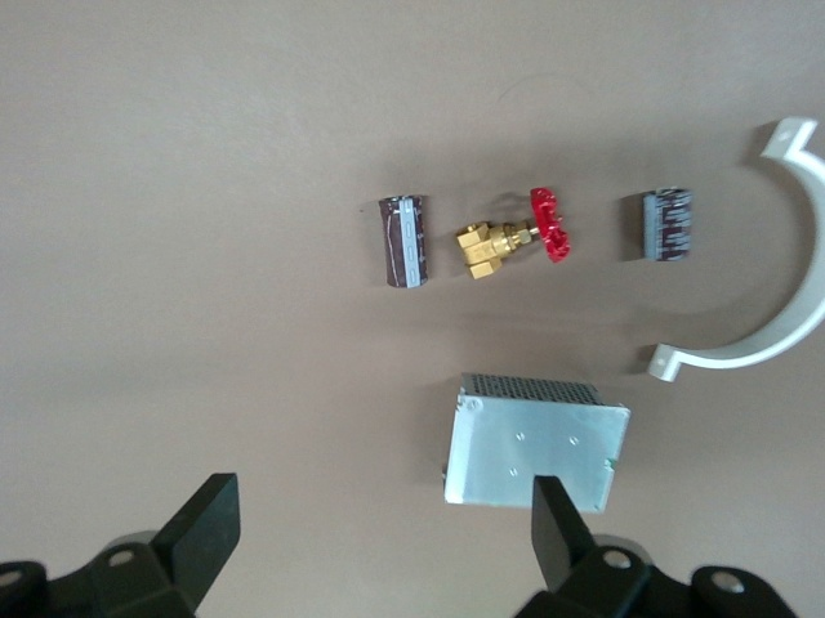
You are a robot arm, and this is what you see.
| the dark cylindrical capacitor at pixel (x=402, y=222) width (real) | 1.1in |
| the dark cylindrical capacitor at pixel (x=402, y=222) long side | 2.5in |
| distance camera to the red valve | 13.4in |
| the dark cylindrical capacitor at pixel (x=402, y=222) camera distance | 13.3in |
